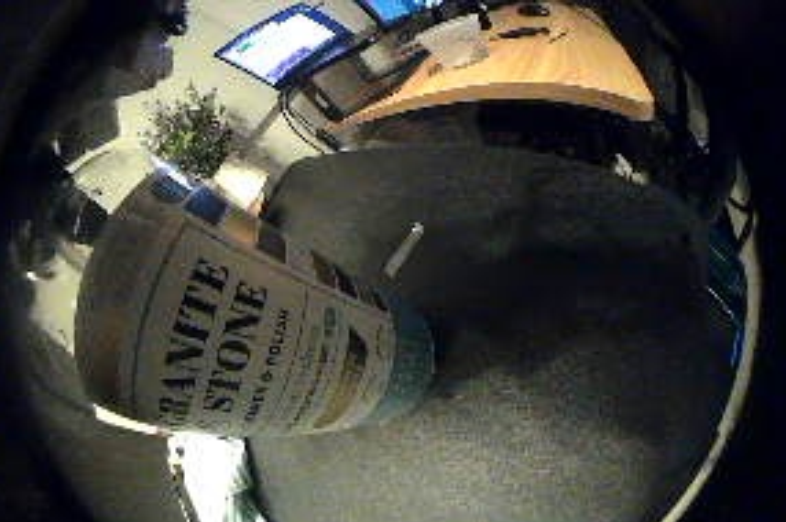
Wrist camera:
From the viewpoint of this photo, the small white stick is 5.6 inches away.
